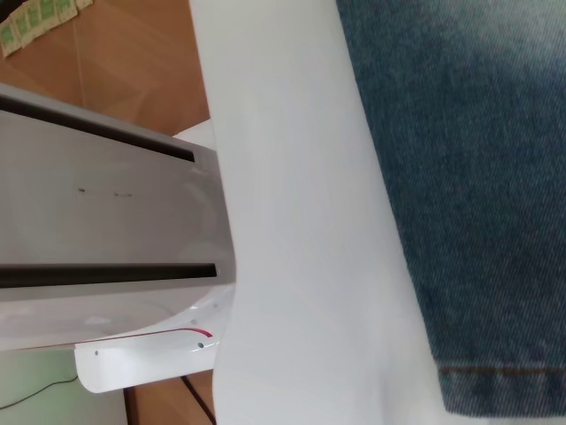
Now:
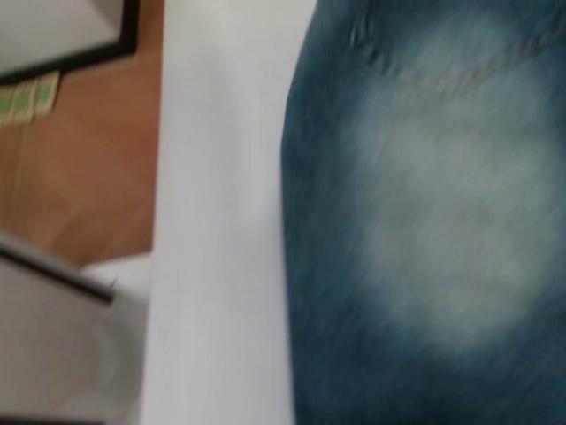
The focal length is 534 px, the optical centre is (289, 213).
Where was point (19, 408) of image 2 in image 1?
[135, 259]
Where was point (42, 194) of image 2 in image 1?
[108, 86]
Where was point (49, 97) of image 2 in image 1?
out of view
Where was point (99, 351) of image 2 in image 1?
[194, 204]
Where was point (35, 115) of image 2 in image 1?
[79, 8]
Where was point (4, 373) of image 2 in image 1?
[111, 229]
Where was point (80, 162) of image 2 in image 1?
[133, 44]
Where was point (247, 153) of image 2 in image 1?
out of view
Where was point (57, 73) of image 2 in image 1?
out of view
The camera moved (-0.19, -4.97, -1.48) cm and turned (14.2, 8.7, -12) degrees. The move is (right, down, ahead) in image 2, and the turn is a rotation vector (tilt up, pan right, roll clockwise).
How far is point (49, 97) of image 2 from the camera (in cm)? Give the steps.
In image 1: out of view, so can't triangulate
Depth ≈ 144.7 cm
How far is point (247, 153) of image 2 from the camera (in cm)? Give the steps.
In image 1: out of view, so can't triangulate
Depth ≈ 29.1 cm
